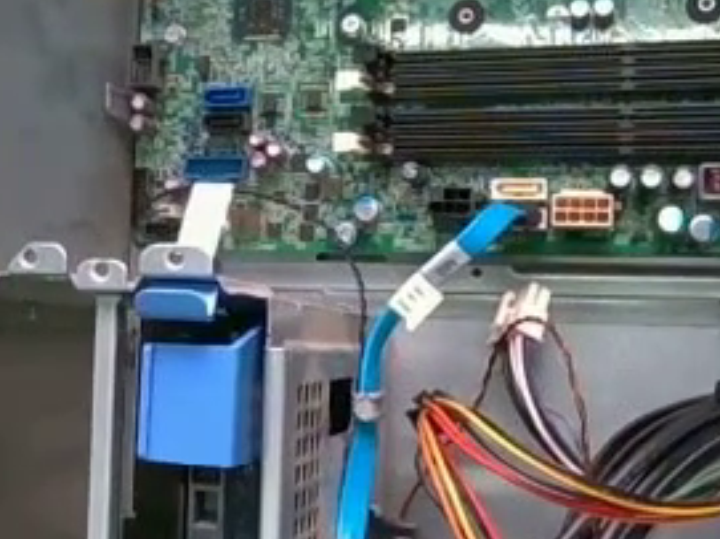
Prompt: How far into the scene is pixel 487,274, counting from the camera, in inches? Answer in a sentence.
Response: Along the camera's viewing axis, pixel 487,274 is 14.2 in out.

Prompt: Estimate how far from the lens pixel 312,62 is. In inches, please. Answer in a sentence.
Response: Pixel 312,62 has a depth from the camera of 14.5 in.

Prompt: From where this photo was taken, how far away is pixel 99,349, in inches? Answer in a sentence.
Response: Along the camera's viewing axis, pixel 99,349 is 9.1 in out.

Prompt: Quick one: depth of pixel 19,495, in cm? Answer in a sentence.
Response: The range from the camera to pixel 19,495 is 30.8 cm.

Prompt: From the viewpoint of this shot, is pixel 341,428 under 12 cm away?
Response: Nope.

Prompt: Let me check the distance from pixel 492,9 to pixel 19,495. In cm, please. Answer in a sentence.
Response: The vector from pixel 492,9 to pixel 19,495 has a length of 21.8 cm.

